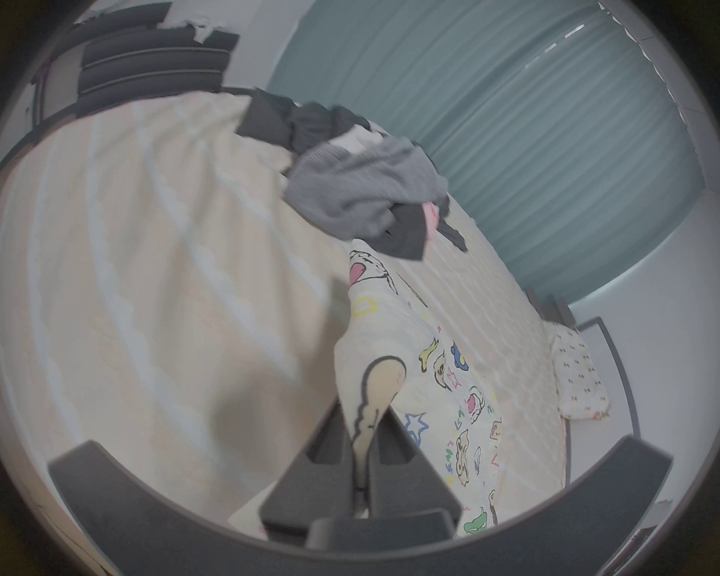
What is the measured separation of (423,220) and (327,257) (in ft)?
0.69

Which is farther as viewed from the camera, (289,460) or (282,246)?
(282,246)

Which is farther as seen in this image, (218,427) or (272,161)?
(272,161)

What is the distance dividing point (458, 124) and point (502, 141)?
306mm

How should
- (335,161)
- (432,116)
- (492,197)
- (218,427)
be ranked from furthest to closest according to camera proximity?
(492,197)
(432,116)
(335,161)
(218,427)

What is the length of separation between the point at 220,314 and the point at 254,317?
2.5 centimetres

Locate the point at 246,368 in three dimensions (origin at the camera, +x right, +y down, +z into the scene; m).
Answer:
(-0.076, 0.054, 0.113)

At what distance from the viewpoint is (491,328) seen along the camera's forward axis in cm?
39.3

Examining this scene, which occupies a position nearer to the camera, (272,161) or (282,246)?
(282,246)

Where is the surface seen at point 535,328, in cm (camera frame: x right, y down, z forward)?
(92.1, 21.5, 78.5)

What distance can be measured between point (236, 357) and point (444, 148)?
4.929ft

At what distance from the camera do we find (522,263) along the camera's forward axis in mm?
1224

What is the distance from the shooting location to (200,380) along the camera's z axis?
3.63 inches

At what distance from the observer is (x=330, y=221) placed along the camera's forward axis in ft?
0.70

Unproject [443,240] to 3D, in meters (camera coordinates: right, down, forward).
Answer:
(0.218, -0.121, 0.470)

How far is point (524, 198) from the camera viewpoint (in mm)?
988

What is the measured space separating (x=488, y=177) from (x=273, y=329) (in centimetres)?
150.2

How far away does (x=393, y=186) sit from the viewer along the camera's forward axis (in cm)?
26.0

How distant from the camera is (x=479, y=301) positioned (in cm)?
41.9

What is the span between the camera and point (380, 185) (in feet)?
0.80

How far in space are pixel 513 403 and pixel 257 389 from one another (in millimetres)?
472

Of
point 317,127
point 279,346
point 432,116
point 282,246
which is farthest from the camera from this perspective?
point 432,116

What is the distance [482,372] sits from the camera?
0.931ft
